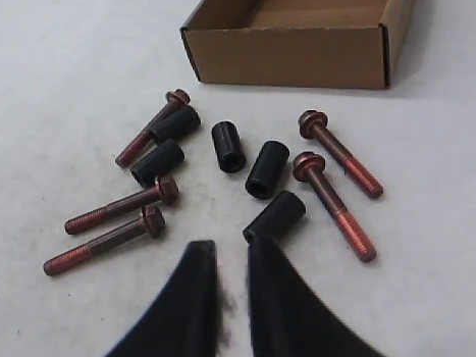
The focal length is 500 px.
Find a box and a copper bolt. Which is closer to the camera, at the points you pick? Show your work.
Box: pixel (306, 10), depth ≈ 43.1 cm
Copper bolt: pixel (308, 163), depth ≈ 28.4 cm
Compare the depths: 28.4 < 43.1
Closer: copper bolt
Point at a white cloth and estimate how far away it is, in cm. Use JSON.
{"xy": [30, 79], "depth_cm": 45.7}
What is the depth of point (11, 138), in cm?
39.4
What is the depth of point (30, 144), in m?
0.382
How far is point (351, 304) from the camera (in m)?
0.233
